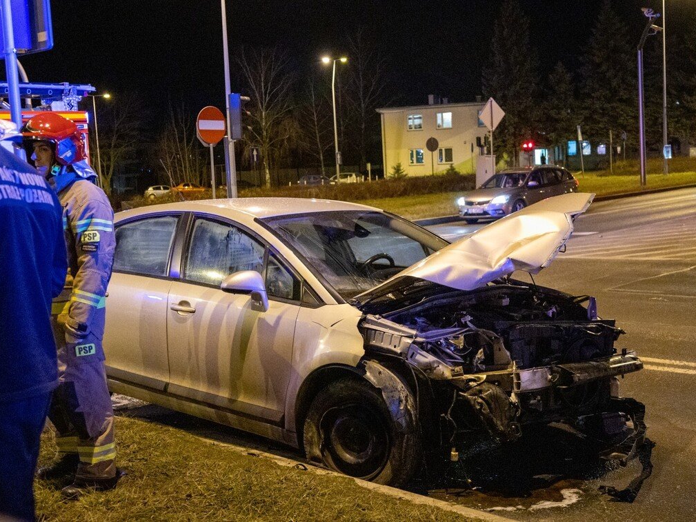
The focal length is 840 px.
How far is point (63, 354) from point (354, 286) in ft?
5.66

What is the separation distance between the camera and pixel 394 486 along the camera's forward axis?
4.44 meters

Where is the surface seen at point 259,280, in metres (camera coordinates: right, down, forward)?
(-0.50, 0.11, 4.77)

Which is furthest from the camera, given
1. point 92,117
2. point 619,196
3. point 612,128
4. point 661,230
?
point 612,128

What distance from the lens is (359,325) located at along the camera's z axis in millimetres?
4523

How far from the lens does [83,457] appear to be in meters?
4.33

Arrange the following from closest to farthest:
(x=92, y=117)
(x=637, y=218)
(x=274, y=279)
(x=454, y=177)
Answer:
(x=274, y=279) < (x=637, y=218) < (x=454, y=177) < (x=92, y=117)

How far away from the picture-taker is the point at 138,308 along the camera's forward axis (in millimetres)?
5641

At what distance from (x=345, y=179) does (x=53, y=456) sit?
5801 centimetres

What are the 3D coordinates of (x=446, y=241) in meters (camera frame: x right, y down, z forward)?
(0.73, -0.14, 6.27)

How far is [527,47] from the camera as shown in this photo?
228 feet

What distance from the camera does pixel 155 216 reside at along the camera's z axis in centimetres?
596

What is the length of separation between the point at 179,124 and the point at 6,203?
215 feet

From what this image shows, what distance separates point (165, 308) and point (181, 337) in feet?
0.78

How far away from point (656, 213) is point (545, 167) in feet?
13.3

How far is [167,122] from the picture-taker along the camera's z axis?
2589 inches

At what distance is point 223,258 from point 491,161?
22.1m

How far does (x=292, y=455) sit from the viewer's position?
5360 millimetres

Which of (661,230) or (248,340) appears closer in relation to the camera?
(248,340)

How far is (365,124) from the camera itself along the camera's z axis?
71812mm

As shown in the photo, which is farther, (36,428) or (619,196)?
(619,196)

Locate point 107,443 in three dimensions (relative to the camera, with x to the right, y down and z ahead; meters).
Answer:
(-1.24, 0.94, 4.36)

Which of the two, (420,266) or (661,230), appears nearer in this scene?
(420,266)
